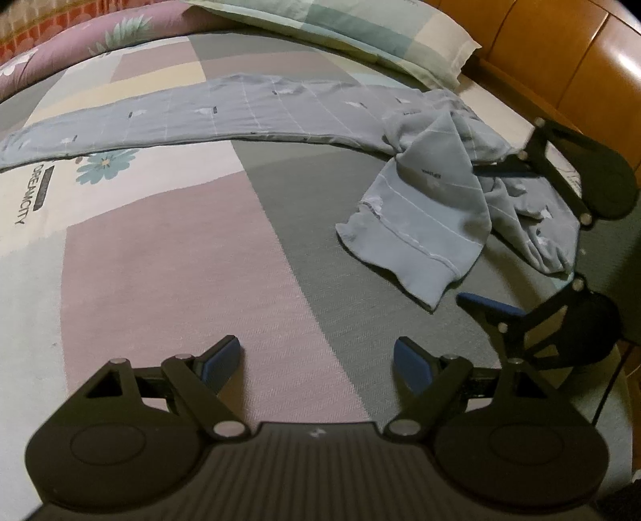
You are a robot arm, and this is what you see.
Please report the distance between the lens and the spot at (349, 215). Answer in metres. -> Roughly 0.237 metres.
From where the camera stands, is the spot at (349, 129) or the spot at (95, 259) closer? -> The spot at (95, 259).
I'm checking: the spot at (182, 81) further than 0.2 metres from the camera? -> Yes.
Am I right that the spot at (195, 147) is closer to the camera than the spot at (559, 364), or not? -> No.
Measure the straight-line distance from the spot at (95, 259) to the spot at (182, 81). Answer in metres. -> Roughly 0.333 metres.
Depth to the spot at (218, 198), please. Answer in metres. -> Roughly 0.229 metres.
